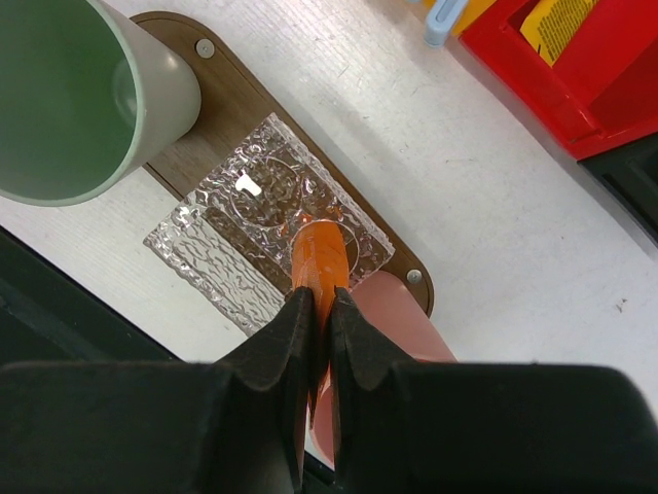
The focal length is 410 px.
Give me the direct distance from pixel column 268, row 97 to pixel column 407, row 414. (in cm) Leave out the unit. 26.9
Find the distance between pixel column 238, row 113 and the camera. (in cm) Leave out the unit. 27.4
In this image, which is closer: pixel column 268, row 97 or pixel column 407, row 414? pixel column 407, row 414
How far does pixel column 40, row 33 sit from pixel column 337, row 343? (in cm) Leave out the unit. 20.4
Identify whichever of pixel column 40, row 33 and pixel column 165, row 162 lies farther from the camera. pixel column 165, row 162
how far away is pixel column 337, row 343 from the camera in this shot
(in cm) Leave out the unit. 9.2
Tell me how far it is between pixel column 165, row 162 and pixel column 288, row 436. (in cm) Leave out the unit. 26.6
